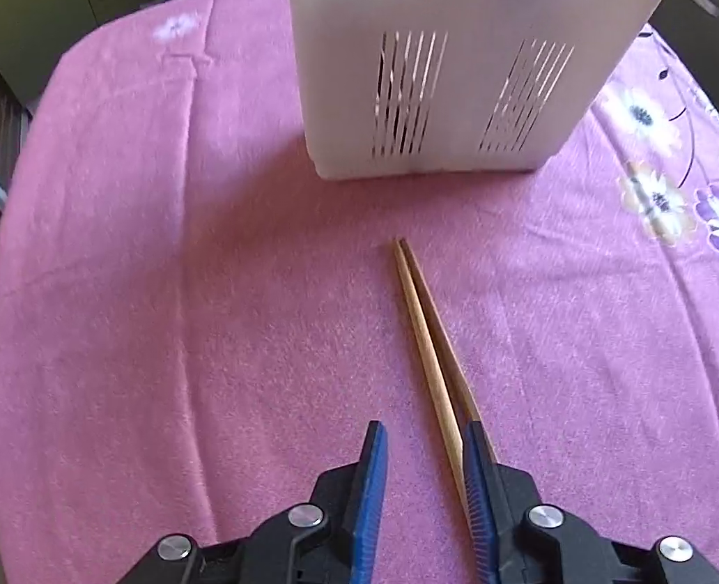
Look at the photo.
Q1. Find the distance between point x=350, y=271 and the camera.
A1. Roughly 20 centimetres.

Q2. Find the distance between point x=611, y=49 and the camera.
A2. Roughly 13 centimetres.

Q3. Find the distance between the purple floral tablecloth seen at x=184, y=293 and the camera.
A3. Roughly 20 centimetres.

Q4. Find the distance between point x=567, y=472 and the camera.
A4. Roughly 17 centimetres.

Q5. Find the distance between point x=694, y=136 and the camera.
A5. Roughly 25 centimetres.

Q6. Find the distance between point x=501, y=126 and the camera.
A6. Roughly 19 centimetres.

